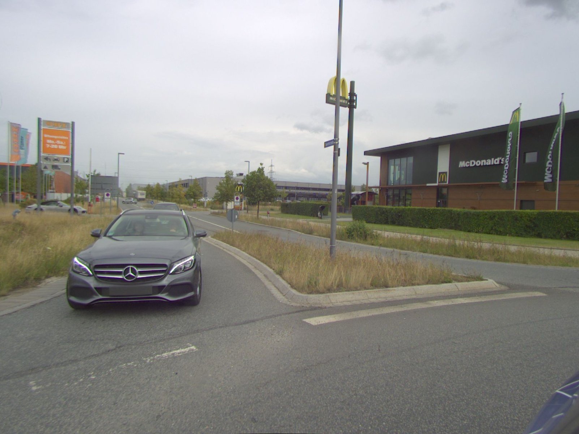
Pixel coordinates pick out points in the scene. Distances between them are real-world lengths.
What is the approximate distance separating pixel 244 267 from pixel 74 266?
4624 mm

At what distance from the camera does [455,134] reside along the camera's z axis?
39.9 m

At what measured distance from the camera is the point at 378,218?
3208 centimetres

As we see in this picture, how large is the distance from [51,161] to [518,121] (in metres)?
37.9

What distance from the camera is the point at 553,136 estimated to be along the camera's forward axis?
107 feet

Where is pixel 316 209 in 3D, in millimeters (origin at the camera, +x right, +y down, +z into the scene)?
(3199, -827, 42918)

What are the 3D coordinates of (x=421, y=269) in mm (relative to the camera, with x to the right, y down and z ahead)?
(2764, 1064, 7663)

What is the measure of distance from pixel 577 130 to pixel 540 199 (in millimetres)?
6248

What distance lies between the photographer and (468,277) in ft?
24.9

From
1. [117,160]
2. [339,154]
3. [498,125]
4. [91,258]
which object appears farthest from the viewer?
[117,160]

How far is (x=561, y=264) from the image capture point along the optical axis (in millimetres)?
11918

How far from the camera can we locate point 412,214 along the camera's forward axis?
28268 millimetres

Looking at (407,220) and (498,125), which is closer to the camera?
(407,220)

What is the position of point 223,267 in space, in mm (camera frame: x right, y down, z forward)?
(-1665, 1223, 8982)

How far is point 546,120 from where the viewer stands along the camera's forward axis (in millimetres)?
31322

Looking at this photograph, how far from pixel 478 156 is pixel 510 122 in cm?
555

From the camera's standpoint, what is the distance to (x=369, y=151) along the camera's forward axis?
177ft

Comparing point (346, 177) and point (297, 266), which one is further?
point (346, 177)

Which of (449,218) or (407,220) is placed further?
(407,220)

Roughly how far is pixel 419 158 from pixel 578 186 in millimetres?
18604

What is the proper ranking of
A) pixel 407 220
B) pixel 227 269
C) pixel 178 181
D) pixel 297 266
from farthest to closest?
1. pixel 178 181
2. pixel 407 220
3. pixel 227 269
4. pixel 297 266

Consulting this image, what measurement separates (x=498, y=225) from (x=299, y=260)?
17726 millimetres

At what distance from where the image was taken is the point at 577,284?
795 cm
